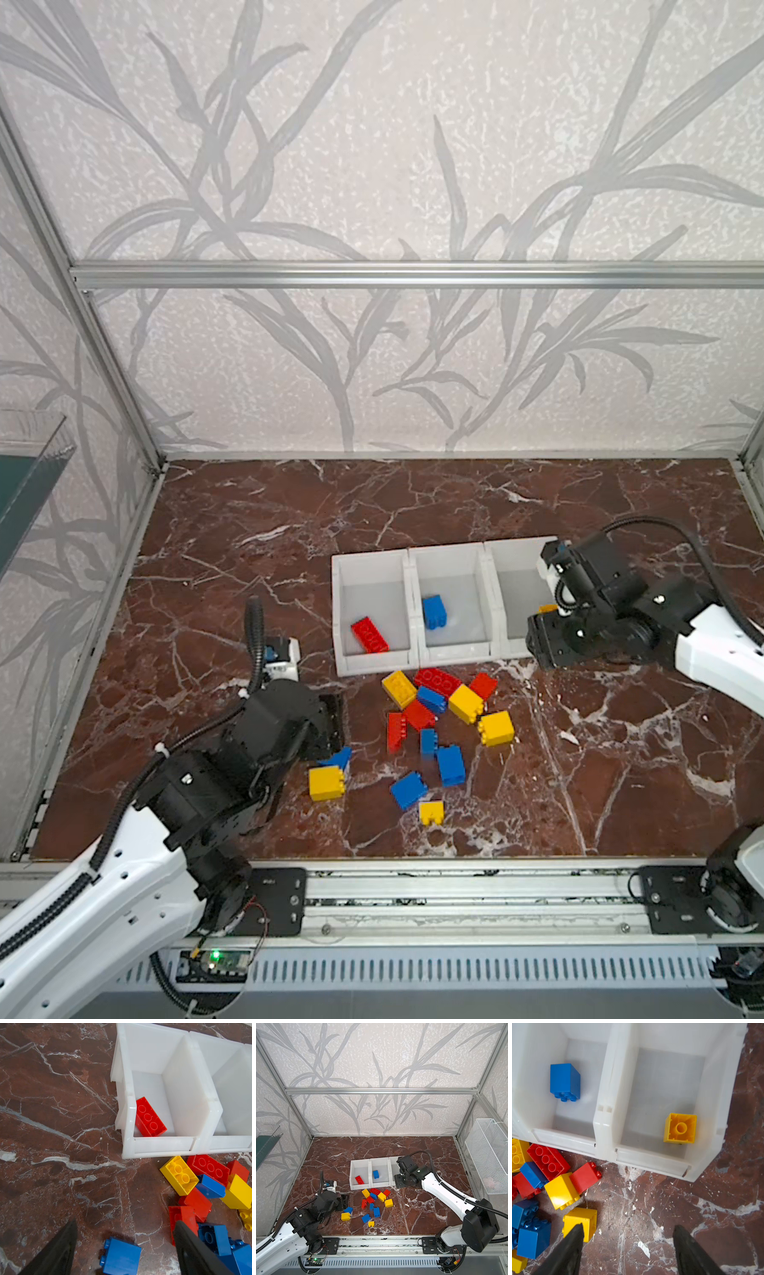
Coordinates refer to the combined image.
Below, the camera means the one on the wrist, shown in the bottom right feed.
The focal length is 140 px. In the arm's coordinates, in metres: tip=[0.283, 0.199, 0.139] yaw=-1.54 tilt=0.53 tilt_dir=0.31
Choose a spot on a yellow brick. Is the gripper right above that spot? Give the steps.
Yellow brick: pixel (680, 1128)
Going straight down, the gripper lands at: (638, 1186)
Offset right in the picture ~ 0.055 m
Offset up in the picture ~ 0.079 m
Picture right, in the arm's axes = (cos(yaw), sin(yaw)) = (cos(-1.54), sin(-1.54)) = (0.031, -1.000)
Picture up, in the arm's axes = (-sin(yaw), cos(yaw)) = (1.000, 0.031)
Move = offset right * picture right + offset up * picture up = 0.055 * (0.031, -1.000) + 0.079 * (1.000, 0.031) = (0.081, -0.053) m
Goal = tip + move = (0.283, 0.199) + (0.081, -0.053) = (0.364, 0.146) m
Distance to move = sqrt(0.081**2 + (-0.053)**2) = 0.097 m
Lined up (within 0.02 m)? 0.097 >= 0.02, so no
